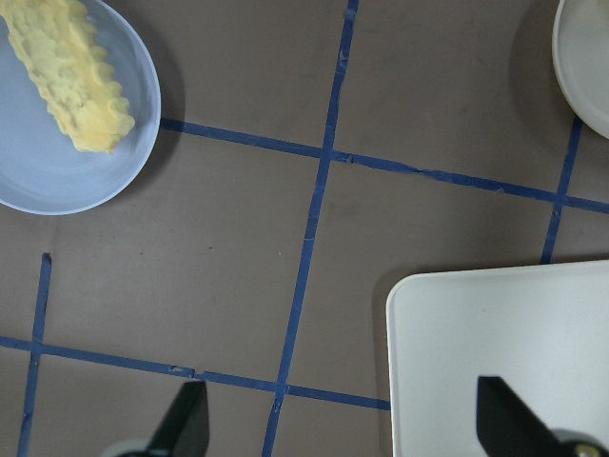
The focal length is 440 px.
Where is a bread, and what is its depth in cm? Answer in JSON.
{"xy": [71, 77], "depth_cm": 36.1}
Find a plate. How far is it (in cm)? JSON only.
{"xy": [58, 166], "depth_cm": 41.5}
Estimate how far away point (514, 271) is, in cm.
43.4
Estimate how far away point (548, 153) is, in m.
0.428
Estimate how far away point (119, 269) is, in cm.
42.8
